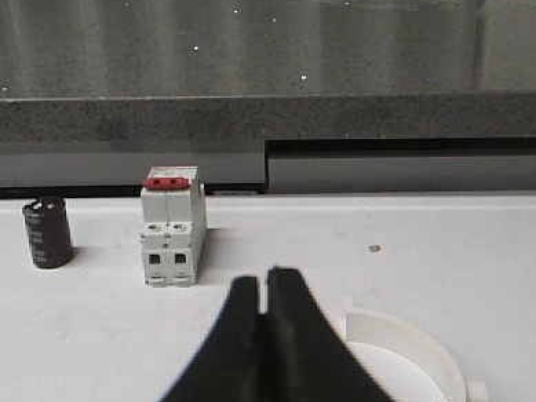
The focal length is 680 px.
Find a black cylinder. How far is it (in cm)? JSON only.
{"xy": [46, 214], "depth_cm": 49.2}
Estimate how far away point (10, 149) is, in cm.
58.9
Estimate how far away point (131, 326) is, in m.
0.44
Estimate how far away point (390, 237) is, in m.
0.53
